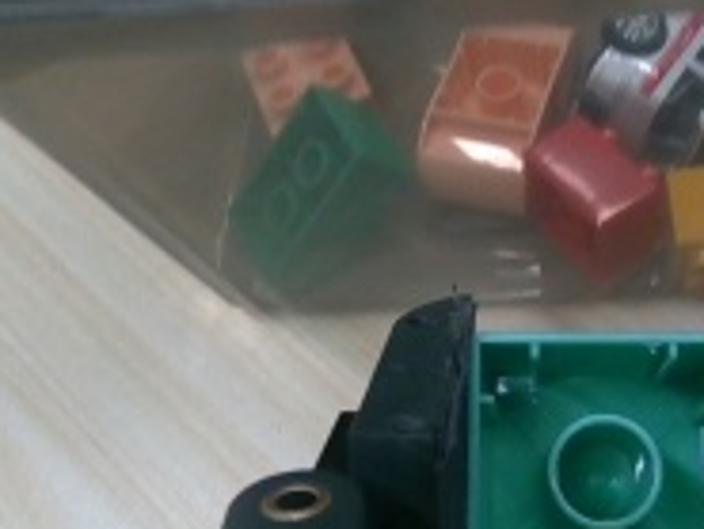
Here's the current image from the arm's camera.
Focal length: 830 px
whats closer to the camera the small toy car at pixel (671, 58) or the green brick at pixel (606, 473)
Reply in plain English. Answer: It's the green brick.
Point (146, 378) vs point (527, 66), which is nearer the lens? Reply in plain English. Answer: Should be point (527, 66).
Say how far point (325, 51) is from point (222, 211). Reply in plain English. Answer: Straight line: 0.060 m.
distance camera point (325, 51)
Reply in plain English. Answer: Estimated at 0.137 m.
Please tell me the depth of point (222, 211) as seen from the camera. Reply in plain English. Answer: Roughly 0.188 m from the viewpoint.
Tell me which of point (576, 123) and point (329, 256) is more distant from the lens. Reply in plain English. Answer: Point (329, 256) is further away.
